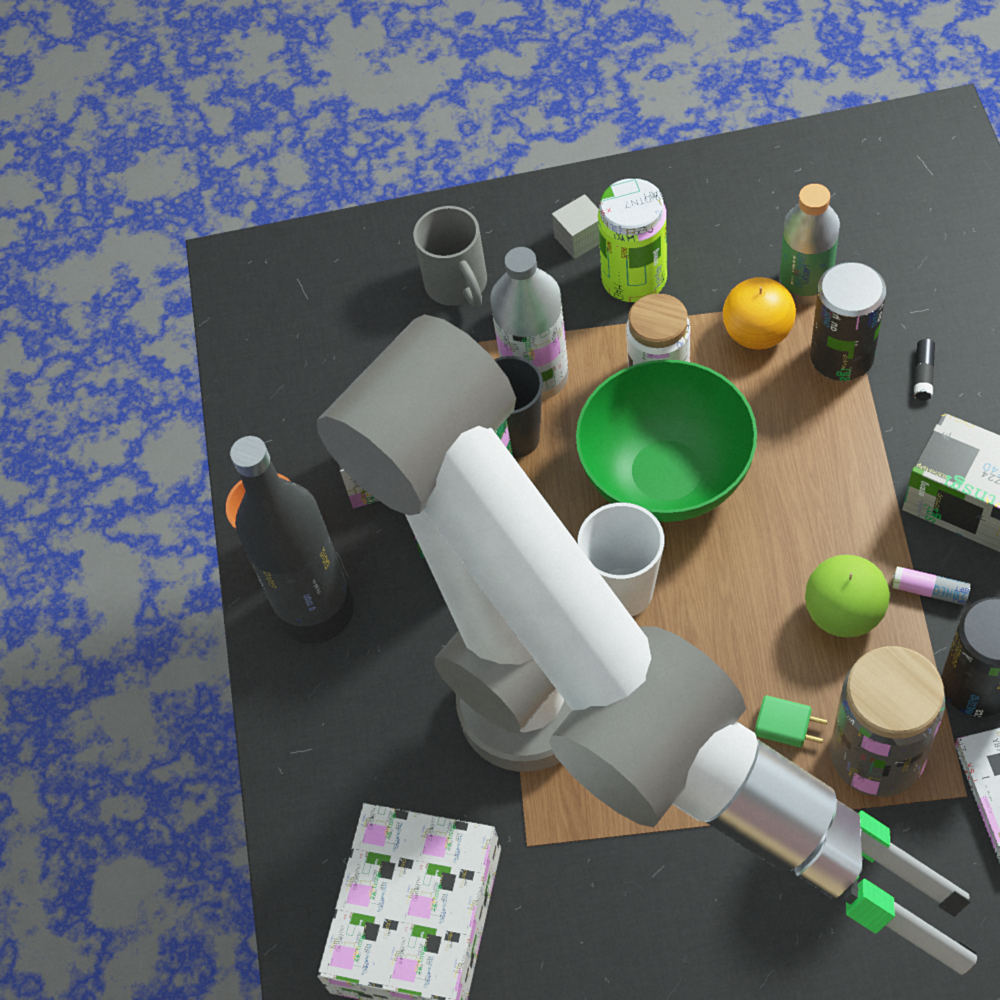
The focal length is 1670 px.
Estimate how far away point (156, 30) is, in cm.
311.6
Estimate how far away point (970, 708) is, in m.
1.523
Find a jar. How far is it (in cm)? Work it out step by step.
Pixel: (657, 330)
Edge pixels: (656, 294), (659, 359)
Size in pixels = sqrt((659 - 656)^2 + (359 - 294)^2) = 65 px
Real size ≈ 6.7 cm
Depth = focal length * real size / size in pixels = 1670 * 6.7 / 65 = 172.1 cm
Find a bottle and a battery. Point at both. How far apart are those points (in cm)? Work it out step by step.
Bottle: pixel (808, 243), depth ≈ 169.7 cm
Battery: pixel (931, 585), depth ≈ 158.7 cm
Difference across the image ≈ 35.5 cm
Depth difference = 169.7 - 158.7 = 11.0 cm
Total distance = sqrt(difference across the image^2 + depth difference^2) = sqrt(35.5^2 + 11.0^2) = 37.2 cm
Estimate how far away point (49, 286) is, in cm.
283.6
